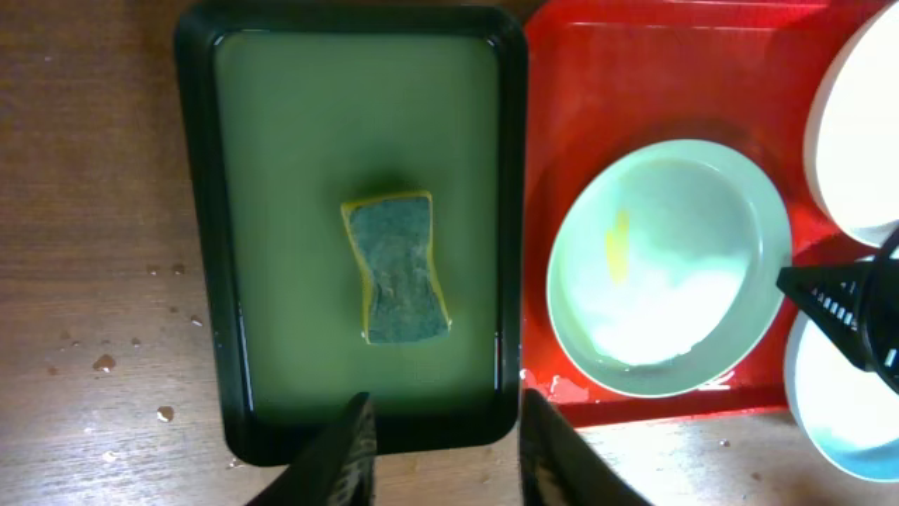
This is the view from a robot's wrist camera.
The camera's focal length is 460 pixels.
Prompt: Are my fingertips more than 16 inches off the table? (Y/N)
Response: N.

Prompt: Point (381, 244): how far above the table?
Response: Approx. 0.9 inches.

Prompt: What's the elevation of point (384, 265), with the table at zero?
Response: Approx. 0.9 inches.

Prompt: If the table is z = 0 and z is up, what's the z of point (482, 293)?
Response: Approx. 0.0 inches.

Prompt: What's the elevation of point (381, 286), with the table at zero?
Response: Approx. 0.9 inches.

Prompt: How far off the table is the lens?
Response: Approx. 11.9 inches.

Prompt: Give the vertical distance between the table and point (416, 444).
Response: Approx. 1.3 inches.

